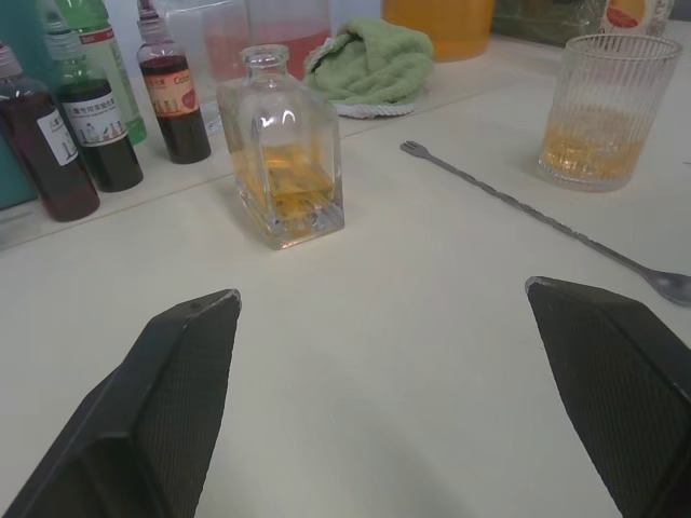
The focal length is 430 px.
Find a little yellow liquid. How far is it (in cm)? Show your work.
Position in the image: (285, 183)
Edges: (278, 146), (298, 240)
Apparent size = √((298 - 278)² + (240 - 146)²) = 96 px
Physical size ≈ 6.2 cm
Distance from the camera = focal length × physical size / apparent size = 430 × 6.2 / 96 = 27.8 cm
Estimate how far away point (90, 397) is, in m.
0.06
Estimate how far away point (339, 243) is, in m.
0.29
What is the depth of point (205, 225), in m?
0.32
